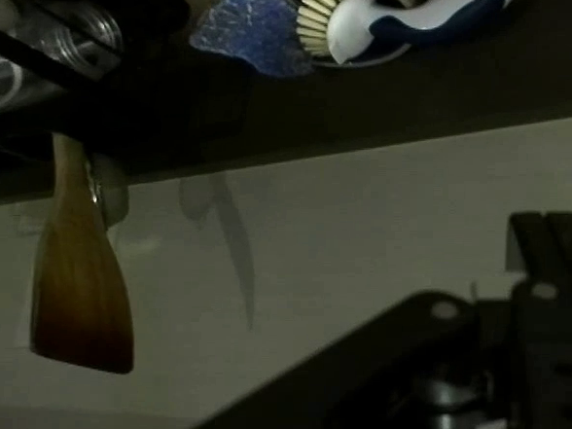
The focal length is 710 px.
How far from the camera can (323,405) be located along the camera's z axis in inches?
3.86

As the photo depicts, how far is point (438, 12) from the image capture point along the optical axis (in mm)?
466

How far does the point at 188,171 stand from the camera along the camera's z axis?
2.290 feet

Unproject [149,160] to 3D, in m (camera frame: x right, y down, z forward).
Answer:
(-0.127, -0.053, 0.721)

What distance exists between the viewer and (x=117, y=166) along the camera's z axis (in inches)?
23.56

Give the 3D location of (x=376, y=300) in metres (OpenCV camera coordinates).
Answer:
(0.069, 0.065, 0.538)

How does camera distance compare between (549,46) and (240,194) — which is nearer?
(549,46)

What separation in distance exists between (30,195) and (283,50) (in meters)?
0.382

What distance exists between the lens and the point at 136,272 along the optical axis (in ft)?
2.318

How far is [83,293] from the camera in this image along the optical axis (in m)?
0.492

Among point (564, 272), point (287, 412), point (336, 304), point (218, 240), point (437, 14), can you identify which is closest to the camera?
point (287, 412)

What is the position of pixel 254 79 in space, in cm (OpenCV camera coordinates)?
(-2.7, -12.2, 65.3)

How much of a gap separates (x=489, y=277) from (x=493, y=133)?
0.110 meters

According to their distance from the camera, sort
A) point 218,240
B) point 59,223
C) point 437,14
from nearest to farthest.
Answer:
point 437,14
point 59,223
point 218,240

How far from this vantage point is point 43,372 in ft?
2.452

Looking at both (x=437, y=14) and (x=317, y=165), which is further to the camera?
(x=317, y=165)

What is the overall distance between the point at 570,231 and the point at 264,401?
0.083m

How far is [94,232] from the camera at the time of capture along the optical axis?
532 mm

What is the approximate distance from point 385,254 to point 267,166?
0.154 metres

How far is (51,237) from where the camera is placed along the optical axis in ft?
1.659

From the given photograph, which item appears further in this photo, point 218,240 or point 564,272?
point 218,240

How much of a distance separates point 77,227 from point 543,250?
0.427m

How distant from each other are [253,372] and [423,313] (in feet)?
1.596
